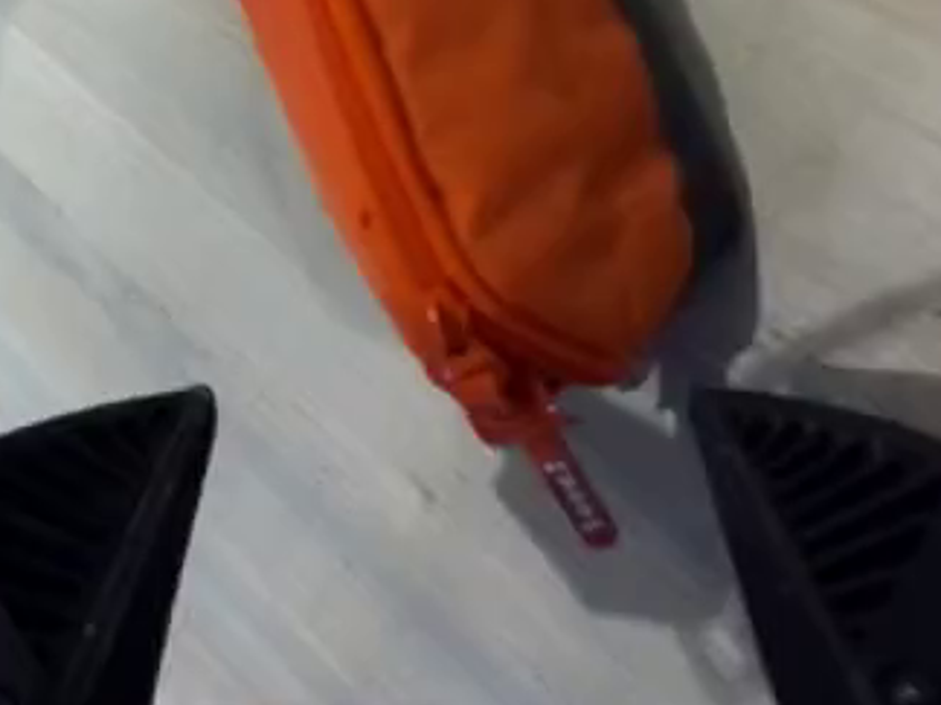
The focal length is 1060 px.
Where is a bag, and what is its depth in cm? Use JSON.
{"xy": [448, 53], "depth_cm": 19.0}
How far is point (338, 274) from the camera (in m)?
0.32
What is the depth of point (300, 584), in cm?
33.6
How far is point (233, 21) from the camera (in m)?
0.33
